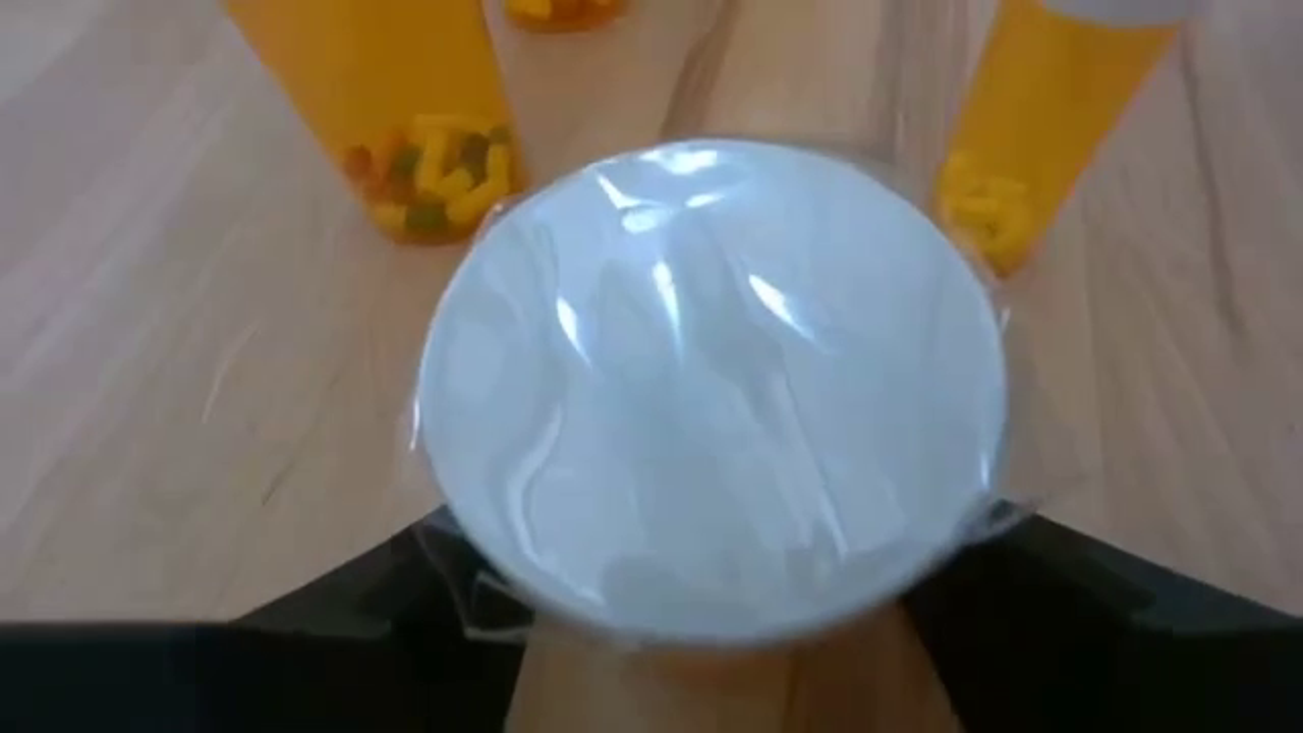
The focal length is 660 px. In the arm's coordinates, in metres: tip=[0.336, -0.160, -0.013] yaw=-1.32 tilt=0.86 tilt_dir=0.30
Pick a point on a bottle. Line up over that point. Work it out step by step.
Bottle: at (713, 387)
Going straight down, the gripper lands at: (717, 488)
Offset right in the image: about -0.002 m
Offset up in the image: about -0.003 m
Image right, in the arm's axes = (cos(yaw), sin(yaw)) = (cos(-1.32), sin(-1.32)) = (0.248, -0.969)
Image up, in the arm's axes = (-sin(yaw), cos(yaw)) = (0.969, 0.248)
Move = offset right * image right + offset up * image up = -0.002 * (0.248, -0.969) + (-0.003) * (0.969, 0.248) = (-0.003, 0.001) m
Target = tip + move = (0.336, -0.160) + (-0.003, 0.001) = (0.333, -0.159) m
Length of the move = sqrt((-0.003)^2 + 0.001^2) = 0.003 m
Lined up to begin with (within 0.02 m)? 0.003 < 0.02, so yes
